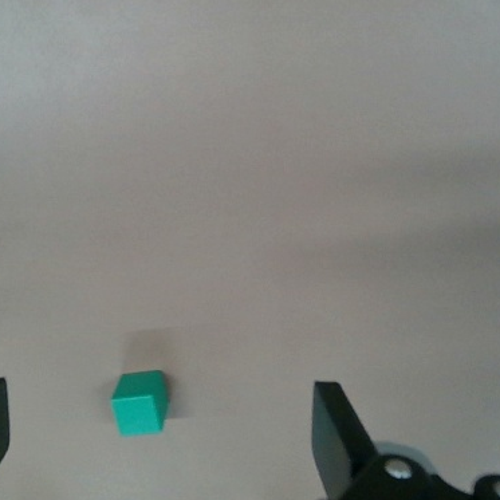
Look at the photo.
Input: need width of the blue block
(Unit: mm)
Output: about 64 mm
Input: Quick one: depth of the blue block in mm?
Output: about 561 mm
